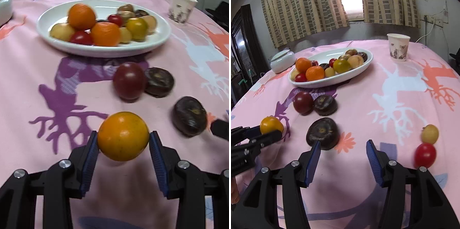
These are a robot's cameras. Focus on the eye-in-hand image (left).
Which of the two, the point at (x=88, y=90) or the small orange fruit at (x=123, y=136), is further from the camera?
The point at (x=88, y=90).
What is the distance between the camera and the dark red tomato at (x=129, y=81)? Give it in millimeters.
About 158 mm.
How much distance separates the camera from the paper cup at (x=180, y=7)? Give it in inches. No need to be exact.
About 11 in.
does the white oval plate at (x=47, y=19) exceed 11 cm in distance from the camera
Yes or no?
Yes.
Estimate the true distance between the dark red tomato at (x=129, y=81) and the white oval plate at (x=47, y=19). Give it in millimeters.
About 229 mm.
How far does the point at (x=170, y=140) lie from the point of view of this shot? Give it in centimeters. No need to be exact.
About 16 cm.
